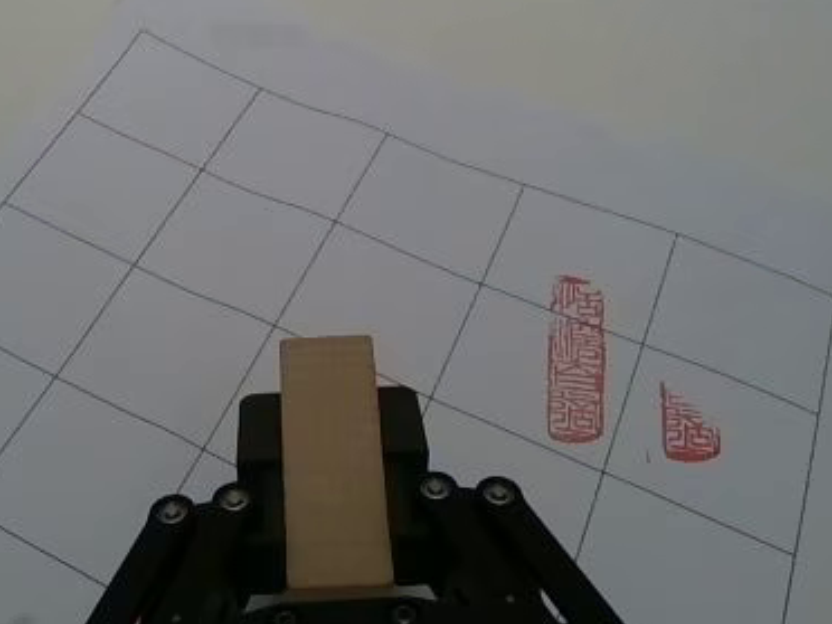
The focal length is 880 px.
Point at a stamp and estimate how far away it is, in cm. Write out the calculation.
Position in the image: (580, 307)
Edges: (546, 358), (604, 358)
Apparent size = 604 - 546 = 58 px
Actual size ≈ 1.4 cm
Distance from the camera = focal length · actual size / apparent size = 880 · 1.4 / 58 = 21.2 cm
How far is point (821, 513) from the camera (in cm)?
18.5
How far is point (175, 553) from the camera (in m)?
0.147
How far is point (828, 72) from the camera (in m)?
0.251
